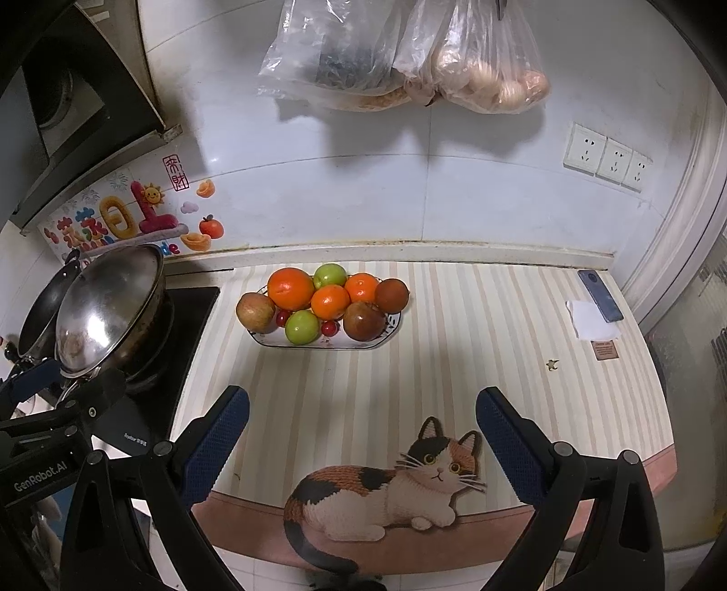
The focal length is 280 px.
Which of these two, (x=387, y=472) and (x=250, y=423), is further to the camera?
(x=250, y=423)

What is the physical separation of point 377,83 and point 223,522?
0.608 metres

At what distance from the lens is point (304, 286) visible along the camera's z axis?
1.525ft

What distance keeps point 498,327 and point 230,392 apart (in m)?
0.467

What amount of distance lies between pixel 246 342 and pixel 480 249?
0.498 m

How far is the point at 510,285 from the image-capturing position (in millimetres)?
521

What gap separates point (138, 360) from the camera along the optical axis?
0.375 metres

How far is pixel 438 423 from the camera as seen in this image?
370 mm

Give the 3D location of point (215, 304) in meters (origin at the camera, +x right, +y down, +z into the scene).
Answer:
(-0.310, -0.011, 0.538)

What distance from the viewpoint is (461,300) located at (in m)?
0.504

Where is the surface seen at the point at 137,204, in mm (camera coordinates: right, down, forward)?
(-510, -238, 451)

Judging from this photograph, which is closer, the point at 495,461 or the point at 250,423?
the point at 495,461

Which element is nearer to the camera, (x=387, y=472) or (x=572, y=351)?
(x=387, y=472)

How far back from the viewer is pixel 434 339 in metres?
0.456

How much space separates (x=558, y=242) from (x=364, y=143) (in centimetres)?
47.6

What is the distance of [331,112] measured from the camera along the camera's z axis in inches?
13.61

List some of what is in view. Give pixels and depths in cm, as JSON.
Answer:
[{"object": "knitted-look calico cat", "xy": [386, 491], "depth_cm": 31.4}, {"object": "plate", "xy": [394, 324], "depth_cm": 45.1}, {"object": "desk", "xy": [455, 364], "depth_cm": 42.6}, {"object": "striped cream mat", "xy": [523, 328], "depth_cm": 45.6}]

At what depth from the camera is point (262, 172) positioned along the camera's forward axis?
428mm
